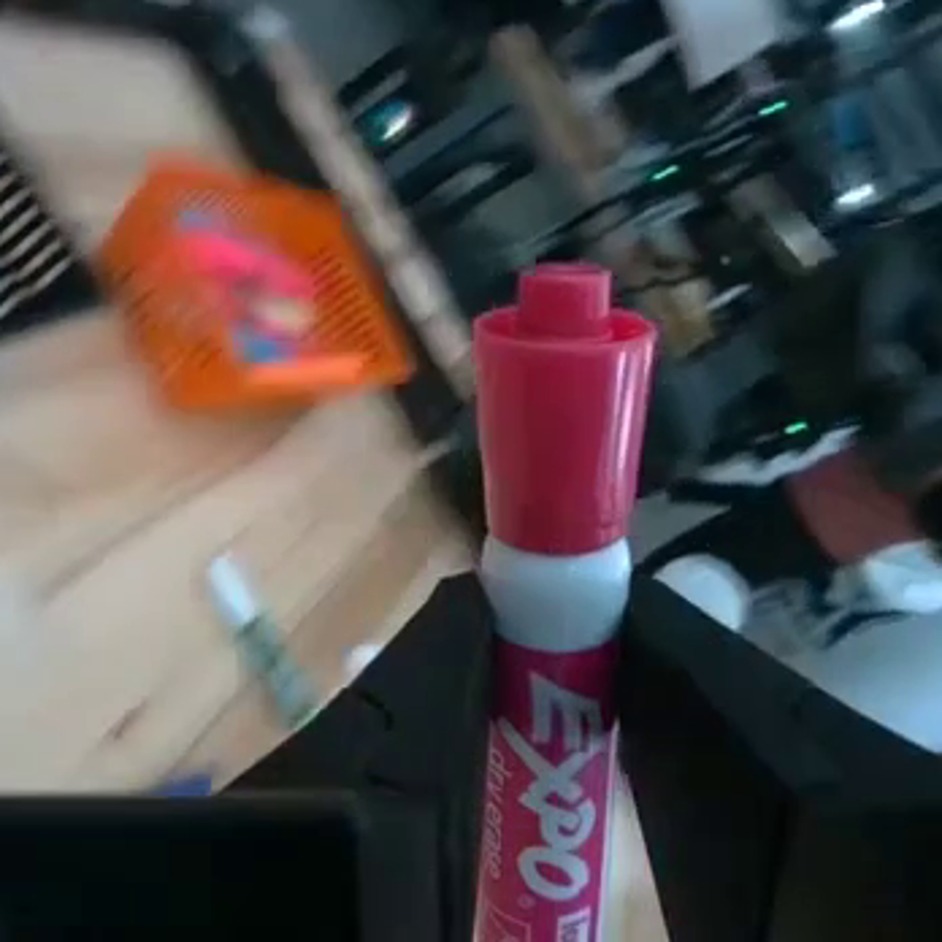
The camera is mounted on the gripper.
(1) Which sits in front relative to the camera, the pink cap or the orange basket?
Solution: pink cap
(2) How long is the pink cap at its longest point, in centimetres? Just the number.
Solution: 2.9
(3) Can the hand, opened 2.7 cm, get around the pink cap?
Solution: Yes
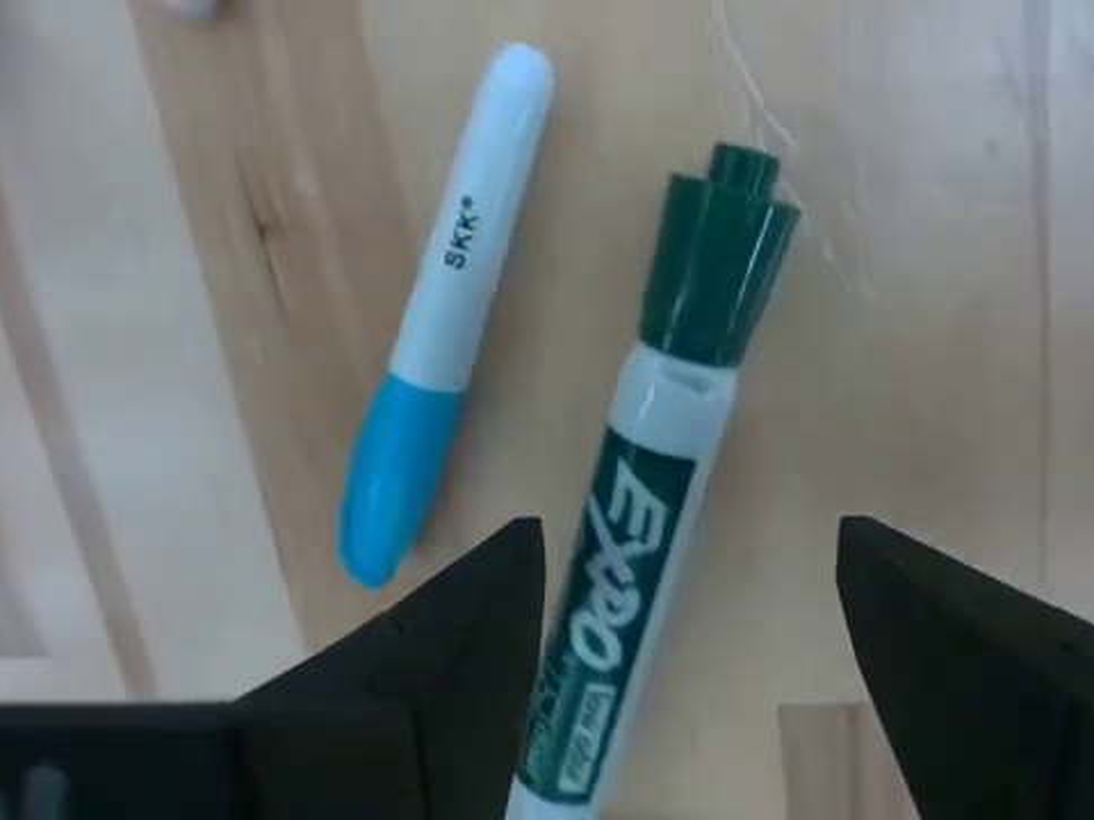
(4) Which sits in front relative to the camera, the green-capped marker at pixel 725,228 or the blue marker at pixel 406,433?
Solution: green-capped marker
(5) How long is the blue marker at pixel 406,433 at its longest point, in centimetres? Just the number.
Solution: 8.8
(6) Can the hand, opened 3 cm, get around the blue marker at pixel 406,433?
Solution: Yes
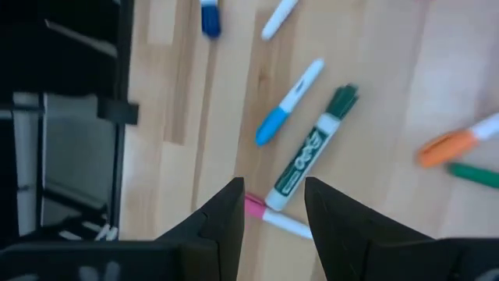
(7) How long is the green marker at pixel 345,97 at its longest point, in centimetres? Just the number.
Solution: 12.2
